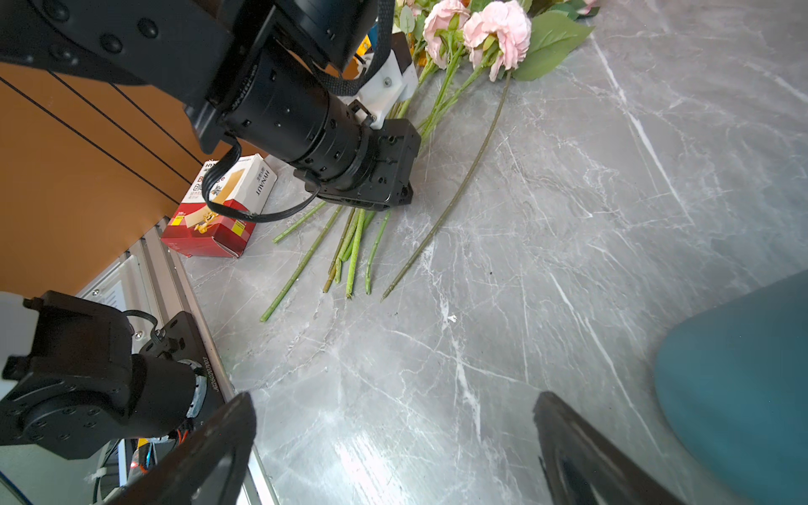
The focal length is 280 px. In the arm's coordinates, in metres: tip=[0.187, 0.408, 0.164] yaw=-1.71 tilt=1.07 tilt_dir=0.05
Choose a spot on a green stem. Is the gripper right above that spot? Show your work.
Green stem: pixel (318, 240)
Going straight down, the gripper lands at: (455, 423)
Error right in the picture ≈ -0.140 m
Error up in the picture ≈ 0.180 m
Picture right, in the arm's axes = (cos(yaw), sin(yaw)) = (cos(-1.71), sin(-1.71)) = (-0.139, -0.990)
Picture up, in the arm's axes = (-sin(yaw), cos(yaw)) = (0.990, -0.139)
Move = error right × picture right + error up × picture up = -0.140 × (-0.139, -0.990) + 0.180 × (0.990, -0.139) = (0.198, 0.114) m
New position = tip + move = (0.187, 0.408) + (0.198, 0.114) = (0.385, 0.522) m
Length of the move = √(0.198² + 0.114²) = 0.228 m
Lined up (within 0.02 m)? 0.228 ≥ 0.02, so no
